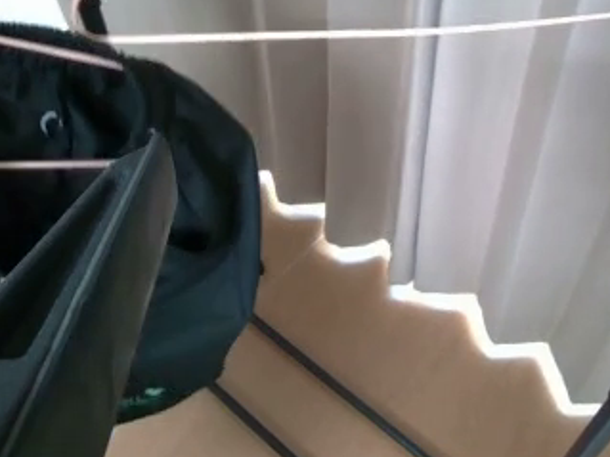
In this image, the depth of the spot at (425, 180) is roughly 1.2 m.
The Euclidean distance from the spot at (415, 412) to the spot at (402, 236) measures 0.4 m.
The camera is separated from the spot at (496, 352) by 1.3 m.
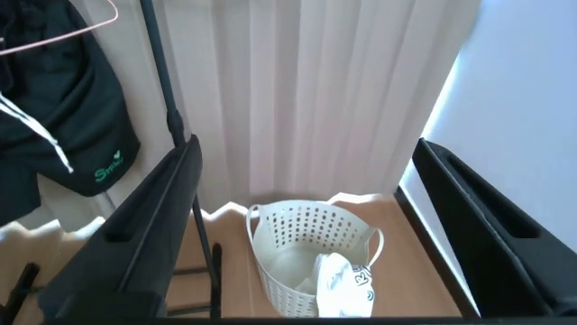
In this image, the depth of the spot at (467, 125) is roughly 1.1 m.
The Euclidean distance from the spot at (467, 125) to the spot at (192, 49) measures 1.0 m.
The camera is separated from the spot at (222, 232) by 1.4 m.
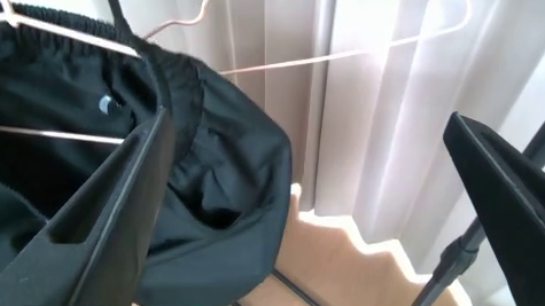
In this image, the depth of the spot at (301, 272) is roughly 1.3 m.
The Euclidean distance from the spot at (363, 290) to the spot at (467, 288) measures 0.3 m.
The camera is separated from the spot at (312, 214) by 1.5 m.
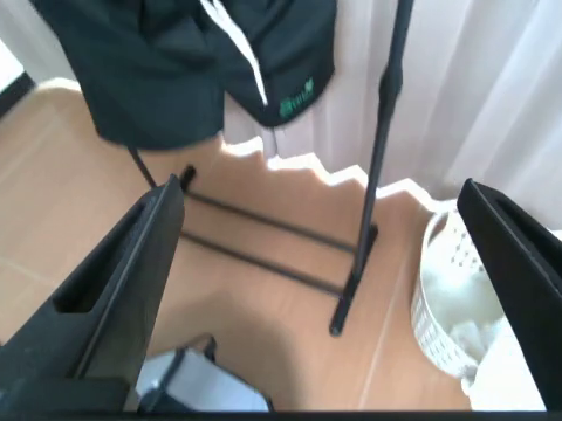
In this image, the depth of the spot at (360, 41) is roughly 1.0 m.
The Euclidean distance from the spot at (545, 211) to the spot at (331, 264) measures 0.7 m.
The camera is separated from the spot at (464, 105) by 1.0 m.
